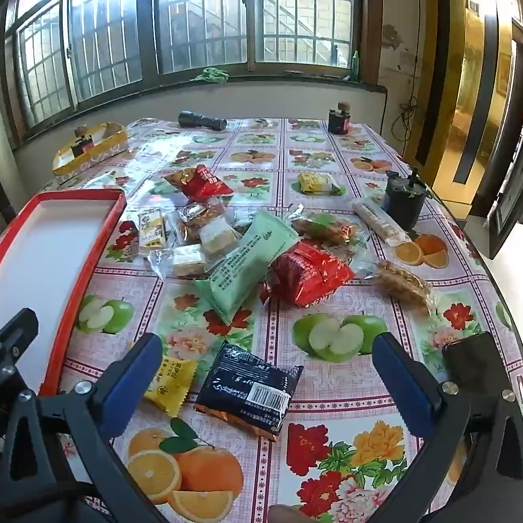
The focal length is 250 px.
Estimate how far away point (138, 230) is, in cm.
27.1
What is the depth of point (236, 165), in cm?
41.5
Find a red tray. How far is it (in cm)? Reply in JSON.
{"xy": [68, 281], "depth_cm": 21.8}
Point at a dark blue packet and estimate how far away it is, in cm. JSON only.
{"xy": [249, 392], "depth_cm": 14.8}
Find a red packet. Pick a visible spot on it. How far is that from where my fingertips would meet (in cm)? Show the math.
Where the fingertips would meet: at (265, 329), depth ≈ 13.1 cm
Red packet: at (309, 273), depth ≈ 17.6 cm
Forward = object depth - fingertip depth = 17.6 - 13.1 = 4.5 cm
Right of the fingertips ≈ 3.1 cm
Down from the fingertips ≈ -2.9 cm
Distance = √(forward² + right² + down²) = √(4.5² + 3.1² + (-2.9)²) = 6.2 cm
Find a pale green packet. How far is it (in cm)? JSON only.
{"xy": [247, 263], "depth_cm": 22.7}
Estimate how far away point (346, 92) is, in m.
1.040
